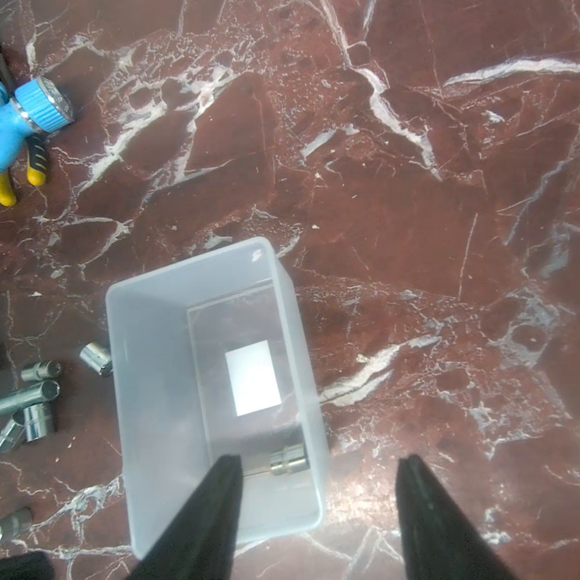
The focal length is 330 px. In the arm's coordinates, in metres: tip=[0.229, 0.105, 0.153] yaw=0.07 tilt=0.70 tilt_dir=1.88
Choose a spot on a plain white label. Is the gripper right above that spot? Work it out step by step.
Plain white label: at (255, 389)
Spot straight below the gripper: (356, 406)
Offset right in the picture ≈ -0.076 m
Offset up in the picture ≈ 0.009 m
Picture right, in the arm's axes = (cos(yaw), sin(yaw)) = (cos(0.07), sin(0.07)) = (0.998, 0.070)
Picture up, in the arm's axes = (-sin(yaw), cos(yaw)) = (-0.070, 0.998)
Move = offset right · picture right + offset up · picture up = -0.076 · (0.998, 0.070) + 0.009 · (-0.070, 0.998) = (-0.076, 0.004) m
New position = tip + move = (0.229, 0.105) + (-0.076, 0.004) = (0.153, 0.109) m
Distance to move = √((-0.076)² + 0.004²) = 0.076 m
Lined up (within 0.02 m)? 0.076 ≥ 0.02, so no
